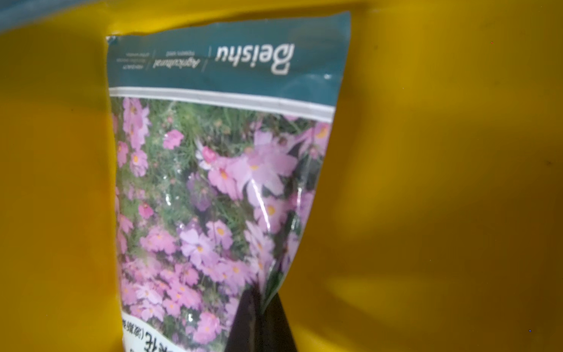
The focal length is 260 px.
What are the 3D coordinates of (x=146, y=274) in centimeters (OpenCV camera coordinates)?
(-5.9, 3.9, 10.7)

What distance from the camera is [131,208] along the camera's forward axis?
10.4cm

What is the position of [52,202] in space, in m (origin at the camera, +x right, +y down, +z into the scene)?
(-0.094, 0.010, 0.095)

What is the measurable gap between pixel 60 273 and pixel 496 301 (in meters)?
0.16

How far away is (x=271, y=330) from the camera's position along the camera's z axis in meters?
0.08

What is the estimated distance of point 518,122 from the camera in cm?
7.3

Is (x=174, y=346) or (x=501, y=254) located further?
(x=174, y=346)

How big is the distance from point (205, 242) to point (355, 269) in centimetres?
5.6

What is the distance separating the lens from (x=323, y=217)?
98mm

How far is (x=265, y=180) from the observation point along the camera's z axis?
0.275 feet

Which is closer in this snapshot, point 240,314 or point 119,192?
point 240,314

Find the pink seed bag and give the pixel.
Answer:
(223, 187)

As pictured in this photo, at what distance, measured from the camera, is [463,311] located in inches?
3.61

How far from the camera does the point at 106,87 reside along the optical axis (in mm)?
106

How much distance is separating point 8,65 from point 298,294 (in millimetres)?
127

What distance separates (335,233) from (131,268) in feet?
0.29

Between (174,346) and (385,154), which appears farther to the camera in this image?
(174,346)

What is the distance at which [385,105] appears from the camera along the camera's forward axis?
0.08 metres
